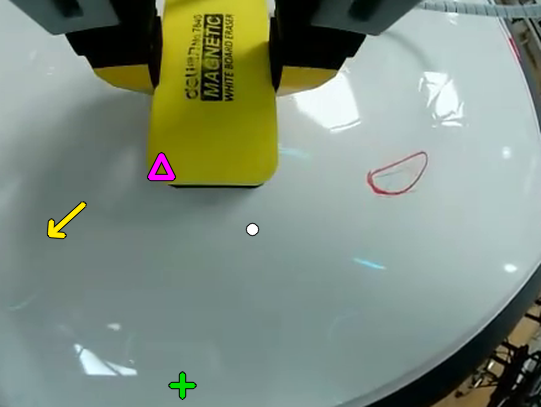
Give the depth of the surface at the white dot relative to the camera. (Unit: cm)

12.2 cm

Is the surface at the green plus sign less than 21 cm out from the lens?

Yes

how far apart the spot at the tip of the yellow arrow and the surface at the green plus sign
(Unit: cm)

11.2 cm

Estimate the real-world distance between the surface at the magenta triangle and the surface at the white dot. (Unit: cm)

5.5 cm

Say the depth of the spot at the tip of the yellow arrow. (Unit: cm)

9.9 cm

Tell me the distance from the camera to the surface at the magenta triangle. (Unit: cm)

8.2 cm

